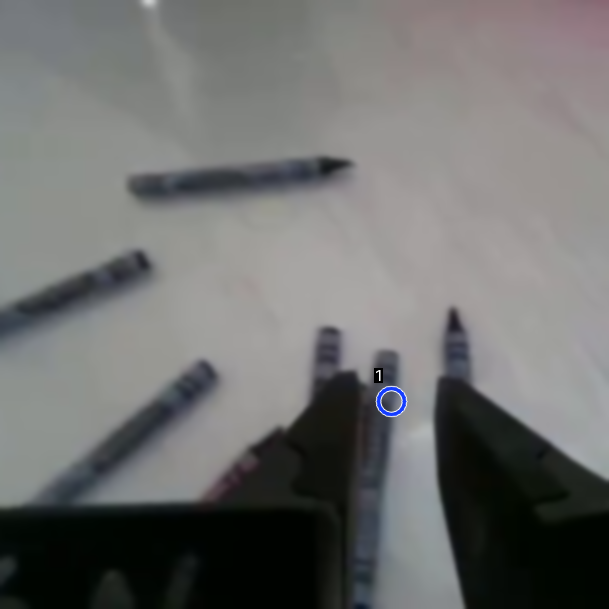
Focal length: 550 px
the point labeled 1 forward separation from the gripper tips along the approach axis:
6.6 cm.
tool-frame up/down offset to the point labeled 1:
Down: 3.9 cm.
